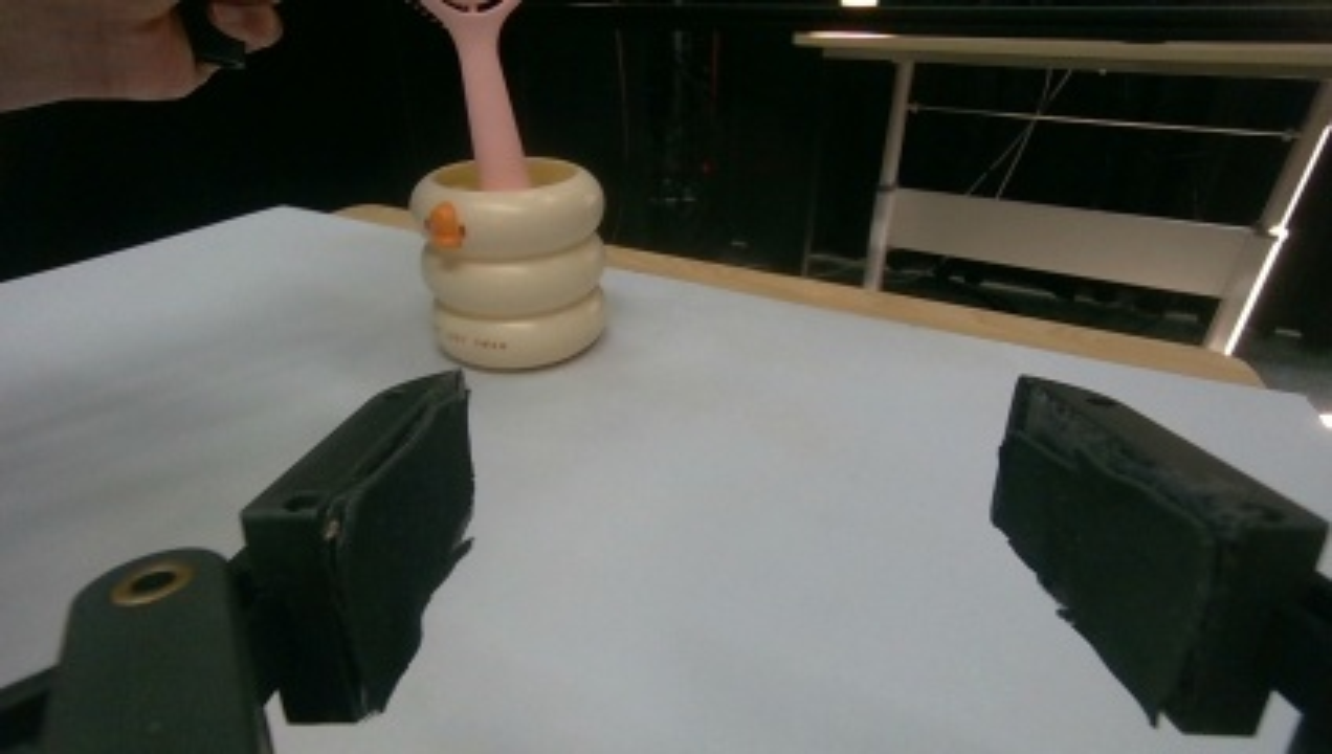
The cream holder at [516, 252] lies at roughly 13 inches from the camera.
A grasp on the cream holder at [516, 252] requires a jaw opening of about 4 inches.
